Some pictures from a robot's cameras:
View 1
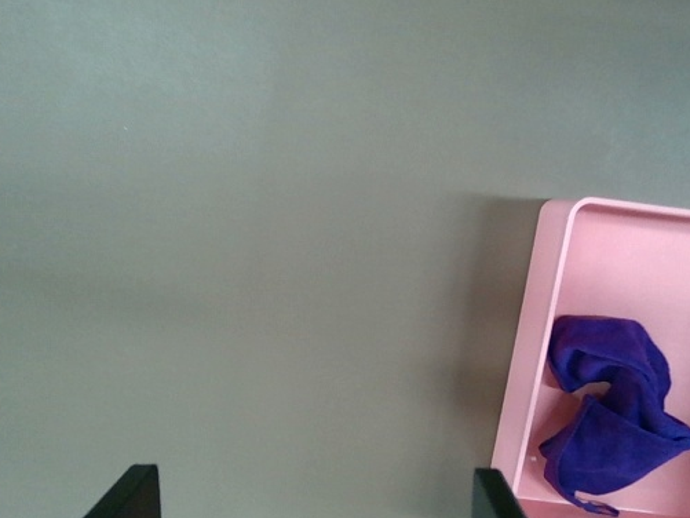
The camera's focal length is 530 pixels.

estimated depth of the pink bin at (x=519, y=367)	46.8 centimeters
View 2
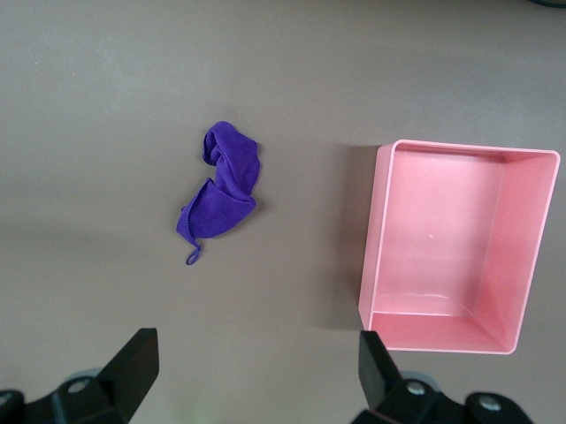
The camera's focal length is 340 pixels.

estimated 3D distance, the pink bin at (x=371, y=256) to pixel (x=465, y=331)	22.3 centimeters
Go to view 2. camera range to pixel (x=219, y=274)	60.7 centimeters
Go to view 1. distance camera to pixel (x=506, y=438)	47.7 centimeters
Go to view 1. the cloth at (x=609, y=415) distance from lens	45.4 centimeters
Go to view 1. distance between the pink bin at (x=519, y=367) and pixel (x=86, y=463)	45.2 centimeters
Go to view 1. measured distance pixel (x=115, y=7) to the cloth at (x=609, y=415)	55.3 centimeters
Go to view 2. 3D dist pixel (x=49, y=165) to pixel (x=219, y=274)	33.4 centimeters
